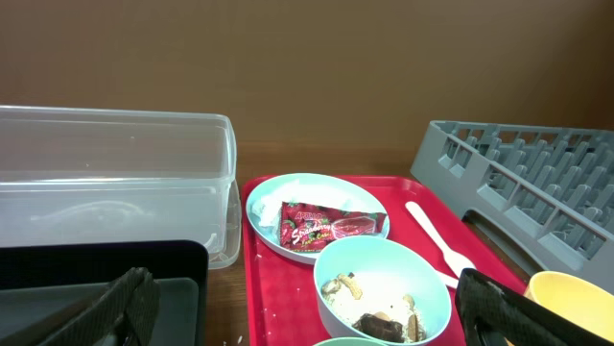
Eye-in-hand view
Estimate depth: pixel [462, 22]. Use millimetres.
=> 606 millimetres
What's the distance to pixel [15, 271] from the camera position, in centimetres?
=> 26.5 centimetres
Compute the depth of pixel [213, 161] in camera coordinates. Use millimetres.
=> 448 millimetres
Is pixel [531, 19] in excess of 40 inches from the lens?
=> no
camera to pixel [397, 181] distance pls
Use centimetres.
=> 52.4 centimetres
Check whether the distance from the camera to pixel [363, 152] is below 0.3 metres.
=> no
